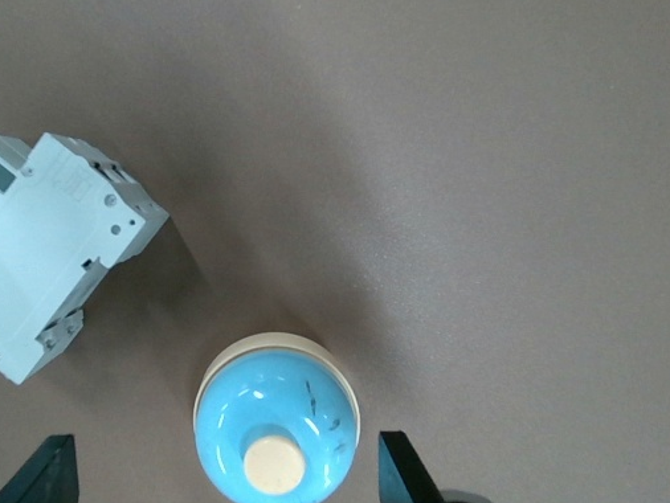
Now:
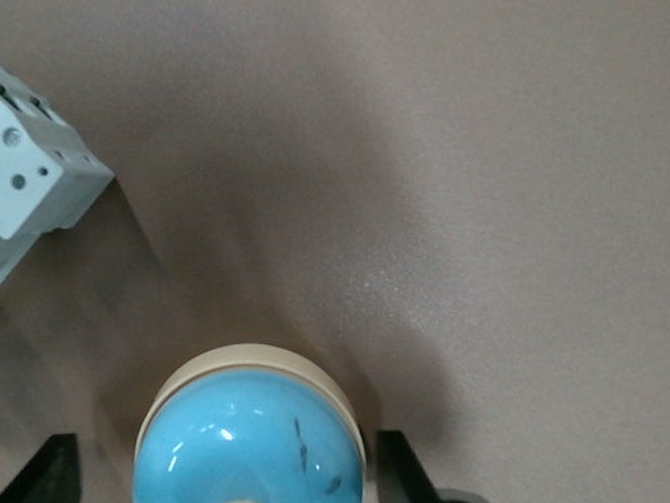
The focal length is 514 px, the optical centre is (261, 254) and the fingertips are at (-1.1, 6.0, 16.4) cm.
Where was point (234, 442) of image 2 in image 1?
[264, 399]
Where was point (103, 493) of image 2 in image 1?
[171, 440]
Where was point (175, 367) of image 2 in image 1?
[219, 350]
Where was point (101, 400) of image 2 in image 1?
[166, 376]
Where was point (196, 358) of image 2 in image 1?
[234, 343]
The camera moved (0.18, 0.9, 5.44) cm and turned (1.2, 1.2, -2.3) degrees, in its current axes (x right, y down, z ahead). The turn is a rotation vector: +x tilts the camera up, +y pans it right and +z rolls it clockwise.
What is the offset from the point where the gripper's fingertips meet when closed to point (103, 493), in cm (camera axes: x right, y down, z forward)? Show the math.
Same point in image 1: (171, 440)
Lens distortion: small
With the camera's turn undone = (171, 440) rotated by (-1.2, -1.2, 2.3) degrees = (151, 449)
Parallax in x = 151 - 103 = 48 px
Pixels from centre = 151 - 261 = -110 px
Depth = (focal length * move right - pixels from centre * move ahead) / parallax = (514 * 0.18 - (-110) * 5.44) / 48 = (92.52 - (-598.4)) / 48 = 690.92 / 48 = 14.4 cm
Right of the camera = (x - centre x) * depth / focal length = (103 - 261) * 14.4 / 514 = -4.4 cm
Down from the camera = (y - centre y) * depth / focal length = (493 - 254) * 14.4 / 514 = 6.7 cm
From the fingertips = (right, down, depth) - fingertips = (-4.4, 6.7, 14.4) - (-1.1, 6.0, 16.4) = (-3.3, 0.7, -2.0) cm
Between the fingers? maybe
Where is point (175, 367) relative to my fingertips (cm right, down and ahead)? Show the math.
Same point in image 1: (219, 350)
Lens distortion: small
With the camera's turn undone = (219, 350) rotated by (-1.2, -1.2, 2.3) degrees = (204, 359)
Parallax in x = 204 - 175 = 29 px
Pixels from centre = 204 - 261 = -57 px
Depth = (focal length * move right - pixels from centre * move ahead) / parallax = (514 * 0.18 - (-57) * 5.44) / 29 = (92.52 - (-310.08)) / 29 = 402.6 / 29 = 13.9 cm
Right of the camera = (x - centre x) * depth / focal length = (175 - 261) * 13.9 / 514 = -2.3 cm
Down from the camera = (y - centre y) * depth / focal length = (367 - 254) * 13.9 / 514 = 3.1 cm
From the fingertips = (right, down, depth) - fingertips = (-2.3, 3.1, 13.9) - (-1.1, 6.0, 16.4) = (-1.2, -2.9, -2.5) cm
Between the fingers? no
